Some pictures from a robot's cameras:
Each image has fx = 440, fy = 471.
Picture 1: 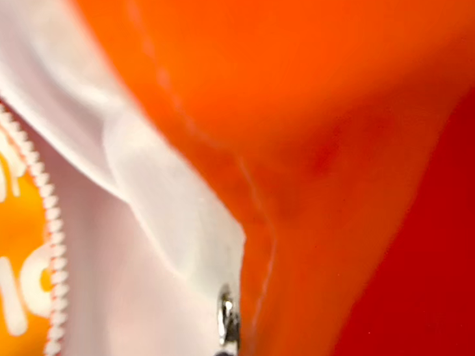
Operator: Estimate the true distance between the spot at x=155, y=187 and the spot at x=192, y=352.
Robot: 5.4 centimetres
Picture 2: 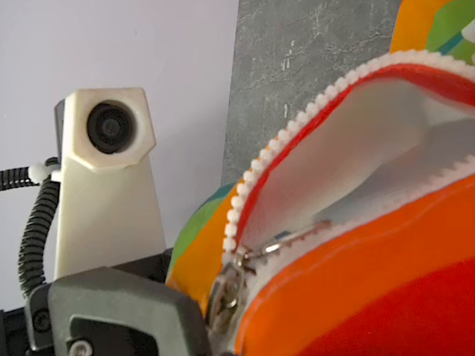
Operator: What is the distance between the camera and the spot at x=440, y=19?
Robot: 24.2 centimetres
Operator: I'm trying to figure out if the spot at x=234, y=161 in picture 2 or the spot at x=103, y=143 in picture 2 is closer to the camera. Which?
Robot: the spot at x=103, y=143 in picture 2
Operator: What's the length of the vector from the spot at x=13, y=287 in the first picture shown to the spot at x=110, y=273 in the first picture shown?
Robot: 3.3 centimetres
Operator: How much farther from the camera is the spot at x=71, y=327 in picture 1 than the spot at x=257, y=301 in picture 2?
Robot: 5.8 centimetres
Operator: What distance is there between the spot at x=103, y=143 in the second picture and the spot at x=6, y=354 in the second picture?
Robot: 7.6 centimetres
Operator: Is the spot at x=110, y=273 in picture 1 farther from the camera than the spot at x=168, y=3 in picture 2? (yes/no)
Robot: no
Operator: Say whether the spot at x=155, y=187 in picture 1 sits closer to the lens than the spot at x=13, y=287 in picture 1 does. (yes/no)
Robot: yes
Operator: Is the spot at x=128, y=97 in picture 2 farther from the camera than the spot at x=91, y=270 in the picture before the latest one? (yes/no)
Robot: yes
